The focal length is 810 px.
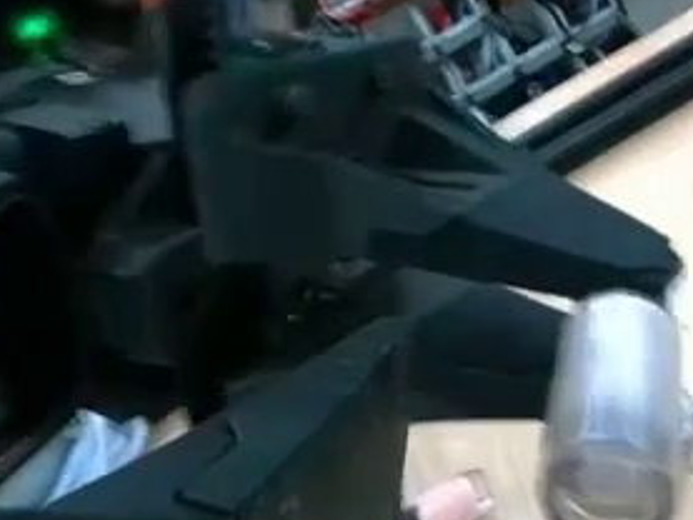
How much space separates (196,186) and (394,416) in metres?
0.05

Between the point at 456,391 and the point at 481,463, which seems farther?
the point at 481,463

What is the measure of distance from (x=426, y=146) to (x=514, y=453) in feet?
0.81

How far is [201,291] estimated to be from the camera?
0.16 m

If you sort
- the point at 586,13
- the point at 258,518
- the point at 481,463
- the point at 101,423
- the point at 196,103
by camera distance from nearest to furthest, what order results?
the point at 258,518 → the point at 196,103 → the point at 481,463 → the point at 101,423 → the point at 586,13

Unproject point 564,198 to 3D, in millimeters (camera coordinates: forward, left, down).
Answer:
(132, -36, -10)

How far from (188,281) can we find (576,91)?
22.15 inches

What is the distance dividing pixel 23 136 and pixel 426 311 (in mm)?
75

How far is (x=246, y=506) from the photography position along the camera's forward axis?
0.07 meters

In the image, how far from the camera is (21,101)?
174mm

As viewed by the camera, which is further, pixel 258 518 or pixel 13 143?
pixel 13 143

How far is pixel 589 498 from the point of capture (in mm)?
97

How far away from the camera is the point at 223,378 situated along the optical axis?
0.16 metres

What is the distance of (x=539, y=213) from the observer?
12.8 cm

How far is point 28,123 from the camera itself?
152 mm

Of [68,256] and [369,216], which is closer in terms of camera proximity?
[369,216]

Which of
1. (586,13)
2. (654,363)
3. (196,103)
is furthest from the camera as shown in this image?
(586,13)

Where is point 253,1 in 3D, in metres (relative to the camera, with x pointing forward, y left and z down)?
(0.145, 0.015, -0.045)

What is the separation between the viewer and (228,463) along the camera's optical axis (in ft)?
0.23

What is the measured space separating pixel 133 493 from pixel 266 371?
84mm

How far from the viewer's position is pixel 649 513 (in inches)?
3.77

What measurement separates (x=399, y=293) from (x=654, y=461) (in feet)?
0.24

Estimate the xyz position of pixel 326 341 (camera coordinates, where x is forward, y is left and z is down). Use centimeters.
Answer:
(15.2, 0.3, 1.5)
